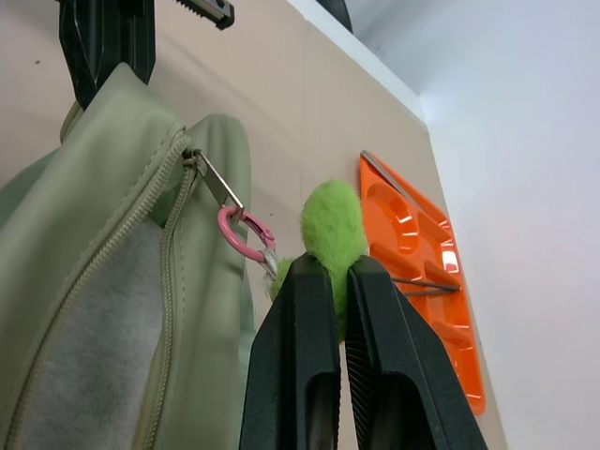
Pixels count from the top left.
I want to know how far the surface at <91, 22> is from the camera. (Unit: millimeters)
Looks like 135 mm.
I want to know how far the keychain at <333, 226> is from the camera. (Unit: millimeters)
Looks like 89 mm.
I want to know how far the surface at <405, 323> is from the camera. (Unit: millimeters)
Looks like 68 mm.
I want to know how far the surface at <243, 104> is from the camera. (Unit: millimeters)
Looks like 438 mm.
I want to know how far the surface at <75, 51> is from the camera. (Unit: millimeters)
Looks like 130 mm.
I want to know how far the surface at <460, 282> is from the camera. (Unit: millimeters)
Looks like 591 mm.
